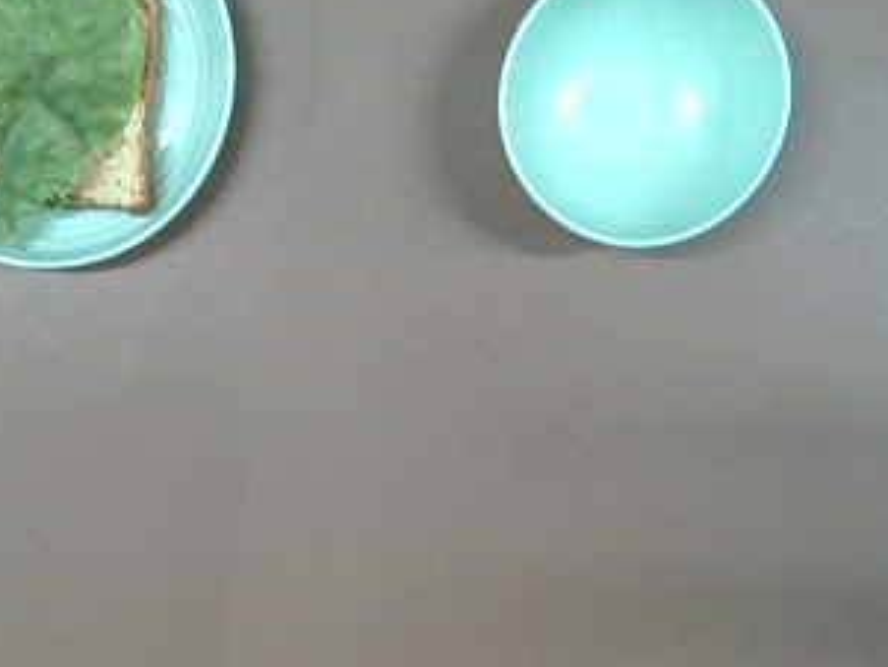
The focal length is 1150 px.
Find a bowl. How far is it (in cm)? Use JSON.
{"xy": [647, 84], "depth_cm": 56.9}
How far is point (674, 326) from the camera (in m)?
0.603
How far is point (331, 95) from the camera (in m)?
0.592
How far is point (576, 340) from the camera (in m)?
0.607
